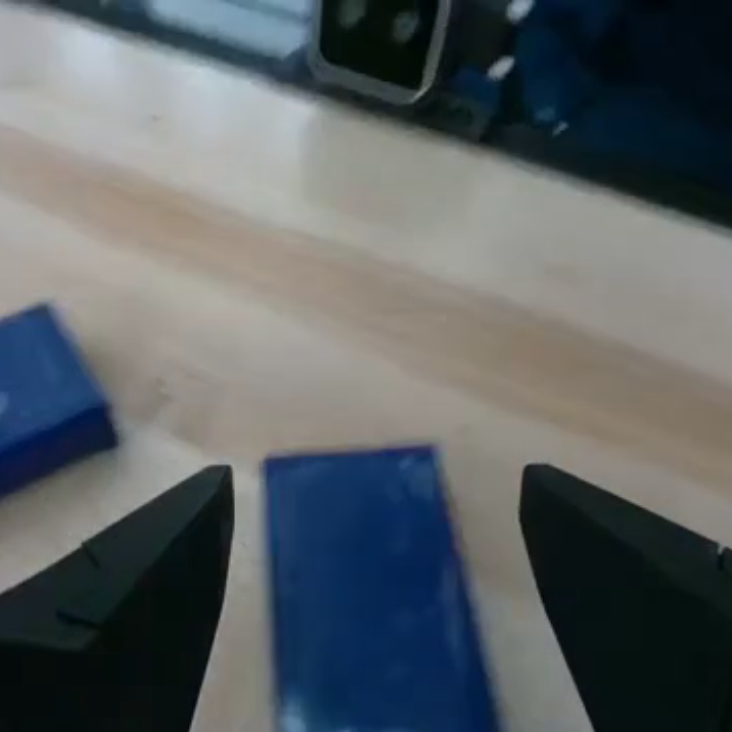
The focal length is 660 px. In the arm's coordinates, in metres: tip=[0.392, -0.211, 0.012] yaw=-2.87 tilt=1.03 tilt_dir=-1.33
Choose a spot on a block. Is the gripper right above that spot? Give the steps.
Block: pixel (376, 582)
Spot straight below the gripper: (376, 517)
Gap right in the picture: about 0.000 m
Gap up in the picture: about -0.012 m
Picture right, in the arm's axes = (cos(yaw), sin(yaw)) = (cos(-2.87), sin(-2.87)) = (-0.963, -0.268)
Picture up, in the arm's axes = (-sin(yaw), cos(yaw)) = (0.268, -0.963)
Move = gap right * picture right + gap up * picture up = 0.000 * (-0.963, -0.268) + (-0.012) * (0.268, -0.963) = (-0.003, 0.012) m
Target = tip + move = (0.392, -0.211) + (-0.003, 0.012) = (0.389, -0.199) m
Length of the move = sqrt((-0.003)^2 + 0.012^2) = 0.012 m
Lined up (within 0.02 m)? 0.012 < 0.02, so yes
